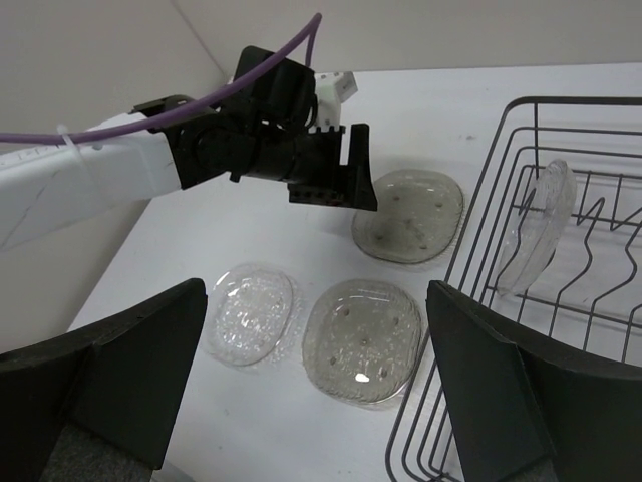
Input: Range to the surface at (233, 225)?
Output: 663 mm
Input: Which has the lower depth value, the surface at (319, 113) or the surface at (369, 316)?
Output: The surface at (319, 113)
Input: Between the surface at (91, 75) and the surface at (315, 342), how far is it?
Output: 594 mm
Input: What's the distance from my viewpoint to the surface at (337, 60)?
Output: 736 mm
